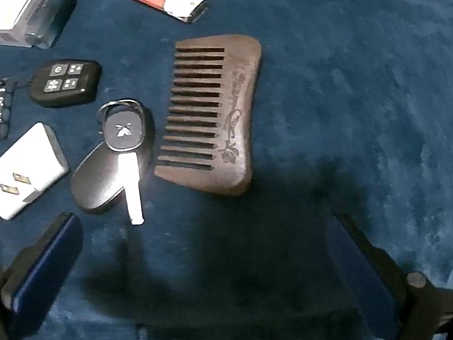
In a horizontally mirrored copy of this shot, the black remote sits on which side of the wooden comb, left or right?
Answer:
Right
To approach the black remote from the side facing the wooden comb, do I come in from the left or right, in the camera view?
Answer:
Right
